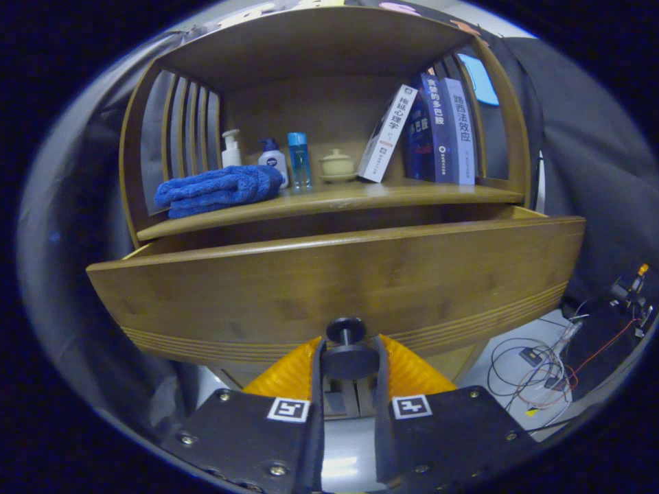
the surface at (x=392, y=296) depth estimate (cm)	14.4
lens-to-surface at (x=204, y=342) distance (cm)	16.0
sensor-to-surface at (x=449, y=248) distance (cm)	13.4
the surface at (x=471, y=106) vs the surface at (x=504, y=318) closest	surface at (x=504, y=318)
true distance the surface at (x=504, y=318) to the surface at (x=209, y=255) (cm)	25.6
